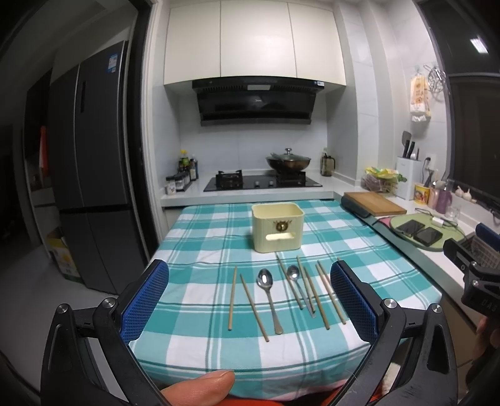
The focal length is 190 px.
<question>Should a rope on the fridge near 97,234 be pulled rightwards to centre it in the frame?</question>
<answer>yes</answer>
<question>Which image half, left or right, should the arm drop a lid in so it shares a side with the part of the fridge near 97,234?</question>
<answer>left</answer>
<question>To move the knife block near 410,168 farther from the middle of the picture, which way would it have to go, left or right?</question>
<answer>right</answer>
